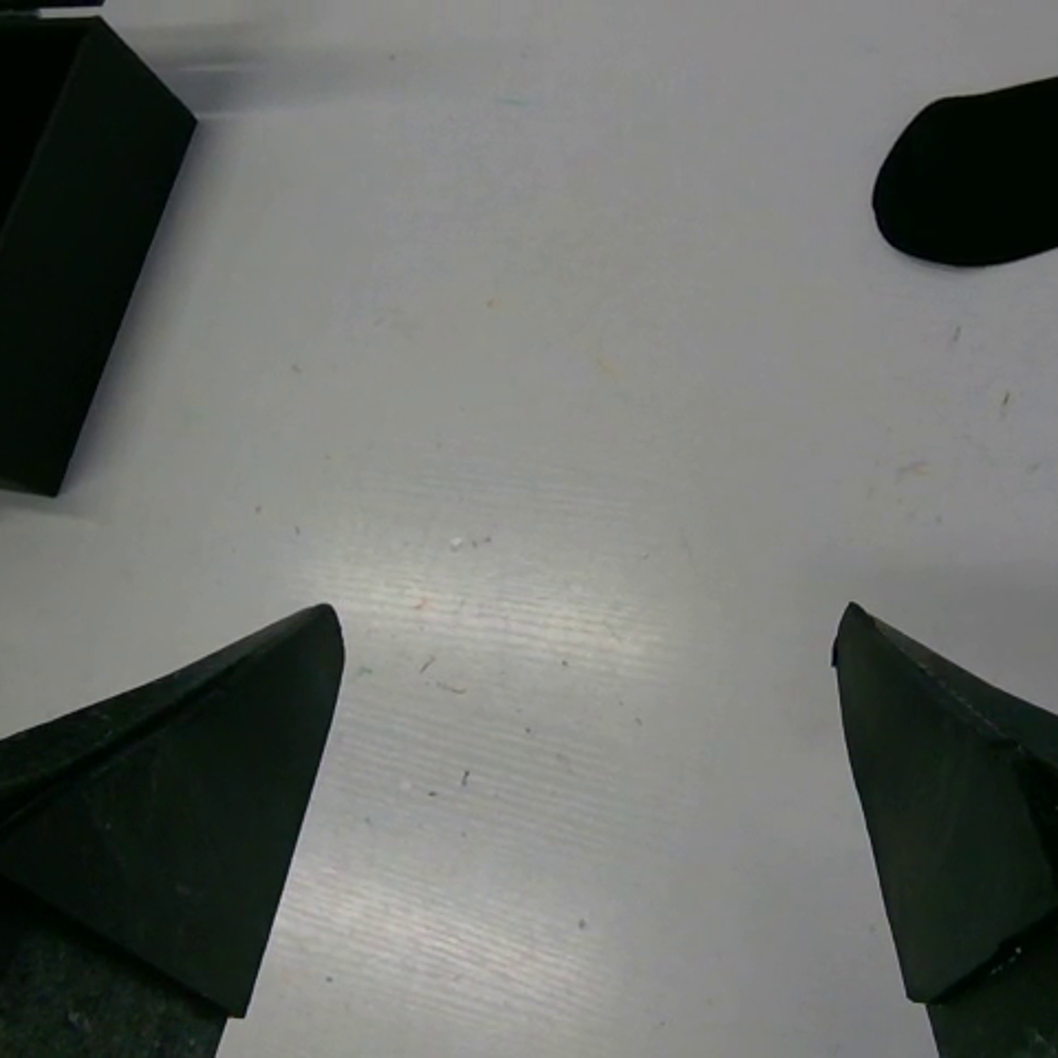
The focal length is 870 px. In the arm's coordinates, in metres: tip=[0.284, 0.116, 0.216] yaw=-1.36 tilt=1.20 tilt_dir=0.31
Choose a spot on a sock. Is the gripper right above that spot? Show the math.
Sock: at (997, 177)
Where the gripper would land: (740, 727)
Offset right in the picture: about 0.123 m
Offset up in the picture: about 0.234 m
Picture right, in the arm's axes = (cos(yaw), sin(yaw)) = (cos(-1.36), sin(-1.36)) = (0.209, -0.978)
Picture up, in the arm's axes = (-sin(yaw), cos(yaw)) = (0.978, 0.209)
Move = offset right * picture right + offset up * picture up = 0.123 * (0.209, -0.978) + 0.234 * (0.978, 0.209) = (0.255, -0.071) m
Target = tip + move = (0.284, 0.116) + (0.255, -0.071) = (0.539, 0.045) m
Distance to move = sqrt(0.255^2 + (-0.071)^2) = 0.265 m
Lined up (within 0.02 m)? 0.265 >= 0.02, so no
